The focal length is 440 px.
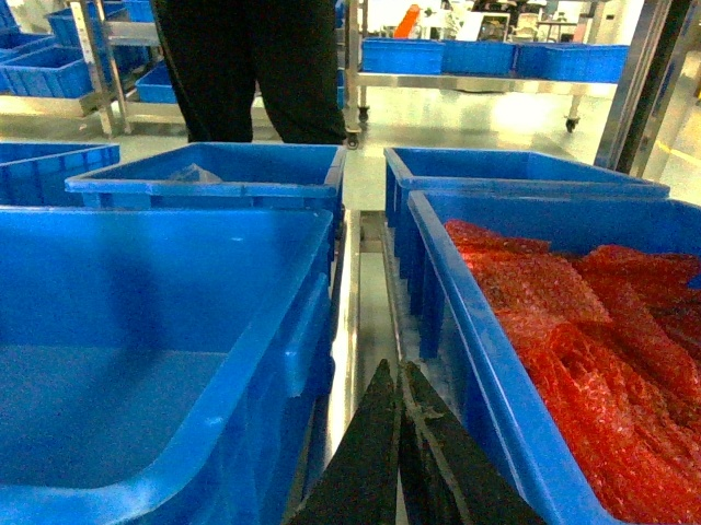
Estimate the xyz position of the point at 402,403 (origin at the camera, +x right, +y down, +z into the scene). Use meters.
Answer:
(0.008, 0.025, 0.084)

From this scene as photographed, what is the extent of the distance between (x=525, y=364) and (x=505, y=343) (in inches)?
4.53

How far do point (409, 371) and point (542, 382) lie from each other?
0.768 ft

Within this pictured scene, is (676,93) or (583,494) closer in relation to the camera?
(583,494)

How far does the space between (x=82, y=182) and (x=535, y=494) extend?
61.1cm

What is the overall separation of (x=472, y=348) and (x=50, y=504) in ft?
0.58

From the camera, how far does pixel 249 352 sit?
0.634 feet

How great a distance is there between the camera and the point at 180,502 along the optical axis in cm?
12.7

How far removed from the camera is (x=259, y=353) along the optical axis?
0.19 meters

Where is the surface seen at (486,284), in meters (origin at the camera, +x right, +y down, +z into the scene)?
(0.134, 0.015, 0.459)

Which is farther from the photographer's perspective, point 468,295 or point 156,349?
point 156,349

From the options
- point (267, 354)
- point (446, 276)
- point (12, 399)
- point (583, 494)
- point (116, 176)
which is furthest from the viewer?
point (116, 176)

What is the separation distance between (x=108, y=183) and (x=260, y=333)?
463mm

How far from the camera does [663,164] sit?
80.6cm

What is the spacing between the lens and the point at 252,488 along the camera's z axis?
0.20 meters

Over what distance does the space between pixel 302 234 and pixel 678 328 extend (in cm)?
40.6

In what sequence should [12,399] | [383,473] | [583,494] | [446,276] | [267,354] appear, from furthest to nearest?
[12,399], [446,276], [267,354], [583,494], [383,473]

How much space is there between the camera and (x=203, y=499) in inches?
5.48

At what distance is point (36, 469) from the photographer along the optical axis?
0.35 metres

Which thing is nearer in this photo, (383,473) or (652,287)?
(383,473)

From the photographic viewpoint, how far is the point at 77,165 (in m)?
0.85

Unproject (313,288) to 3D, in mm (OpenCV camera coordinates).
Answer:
(-31, 12, 299)

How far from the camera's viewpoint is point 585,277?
494 mm
